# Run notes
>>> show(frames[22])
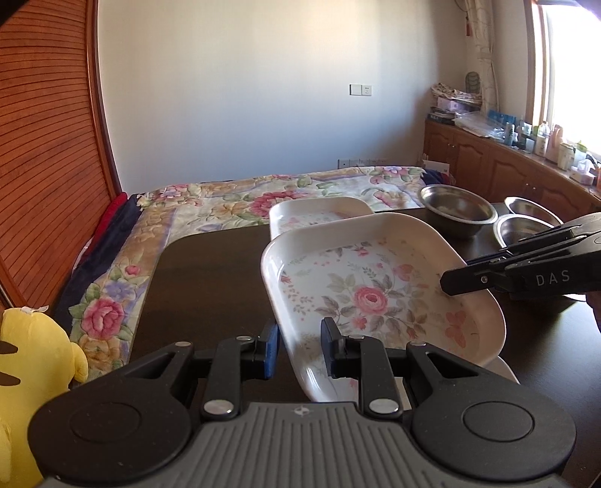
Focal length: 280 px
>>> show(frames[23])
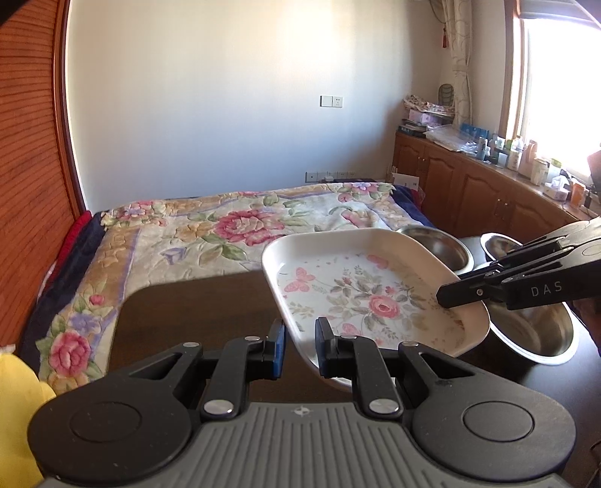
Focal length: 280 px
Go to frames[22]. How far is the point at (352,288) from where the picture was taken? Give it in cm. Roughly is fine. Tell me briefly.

19 cm or so.

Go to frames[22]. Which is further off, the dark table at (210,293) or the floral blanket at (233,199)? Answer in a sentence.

It would be the floral blanket.

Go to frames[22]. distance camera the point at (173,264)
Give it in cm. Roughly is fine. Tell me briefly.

34 cm.

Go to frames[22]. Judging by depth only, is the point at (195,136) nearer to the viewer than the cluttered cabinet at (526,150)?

No

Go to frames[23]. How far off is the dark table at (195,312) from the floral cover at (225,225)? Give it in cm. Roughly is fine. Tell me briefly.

Estimated: 76 cm.

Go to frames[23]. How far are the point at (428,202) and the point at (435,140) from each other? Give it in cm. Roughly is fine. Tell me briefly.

approx 46 cm

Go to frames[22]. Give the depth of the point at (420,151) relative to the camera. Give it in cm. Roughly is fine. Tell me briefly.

Looks like 207 cm.

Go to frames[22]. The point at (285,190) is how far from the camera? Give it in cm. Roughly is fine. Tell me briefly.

119 cm, roughly.

